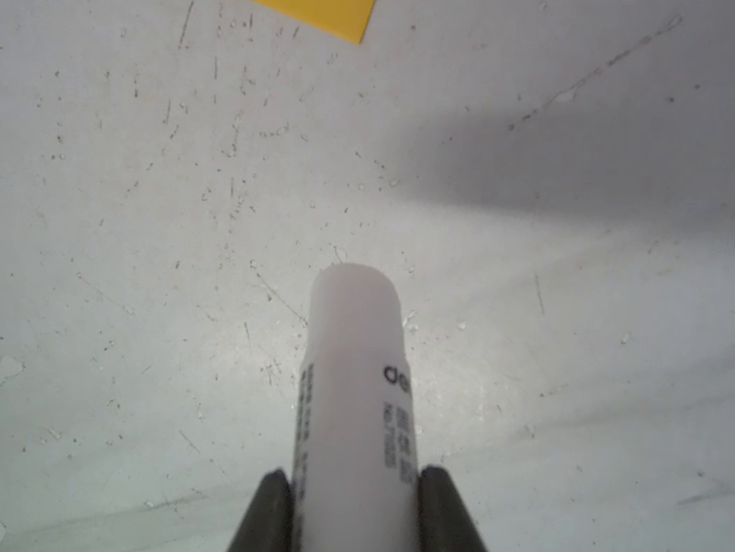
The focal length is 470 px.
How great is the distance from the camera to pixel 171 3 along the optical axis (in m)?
0.17

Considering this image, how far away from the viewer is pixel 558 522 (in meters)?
0.19

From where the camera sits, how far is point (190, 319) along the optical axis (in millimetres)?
200

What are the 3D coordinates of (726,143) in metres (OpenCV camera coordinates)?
(0.106, -0.037, 0.141)

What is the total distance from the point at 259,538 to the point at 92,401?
186 millimetres

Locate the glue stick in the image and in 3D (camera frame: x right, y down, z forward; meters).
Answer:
(360,372), at (-0.002, 0.017, 0.095)

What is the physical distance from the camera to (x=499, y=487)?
18.9 centimetres

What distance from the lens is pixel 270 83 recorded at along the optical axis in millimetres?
166

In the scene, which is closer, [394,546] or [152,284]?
[394,546]

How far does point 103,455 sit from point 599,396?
0.22 meters

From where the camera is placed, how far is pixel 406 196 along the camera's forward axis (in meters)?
0.17

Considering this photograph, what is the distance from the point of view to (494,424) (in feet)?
0.60

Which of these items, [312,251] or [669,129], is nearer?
[669,129]

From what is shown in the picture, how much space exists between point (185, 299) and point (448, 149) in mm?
121

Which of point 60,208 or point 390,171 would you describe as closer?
point 390,171

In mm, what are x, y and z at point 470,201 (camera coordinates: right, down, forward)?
(35, -25, 162)

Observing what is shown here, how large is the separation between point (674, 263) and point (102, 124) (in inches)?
8.45

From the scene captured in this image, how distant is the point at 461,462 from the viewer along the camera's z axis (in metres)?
0.19
